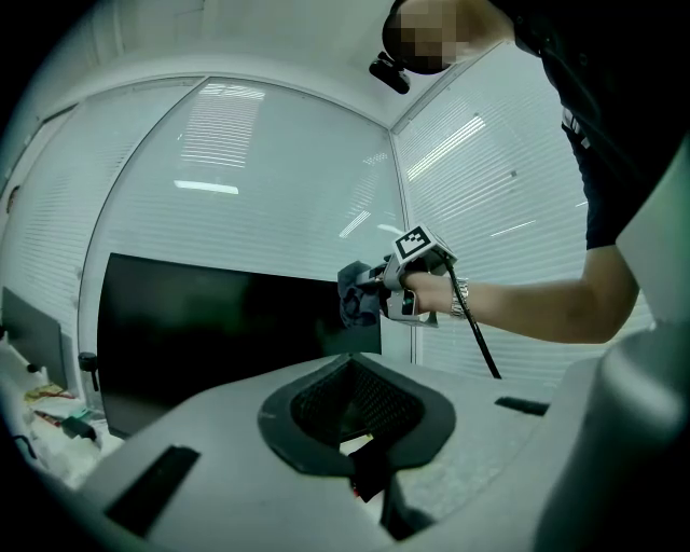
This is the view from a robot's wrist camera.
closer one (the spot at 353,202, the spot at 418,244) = the spot at 418,244
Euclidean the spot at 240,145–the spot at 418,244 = 79.3 cm
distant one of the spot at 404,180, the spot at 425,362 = the spot at 404,180
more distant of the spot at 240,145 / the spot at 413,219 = the spot at 413,219
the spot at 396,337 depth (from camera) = 63.0 cm
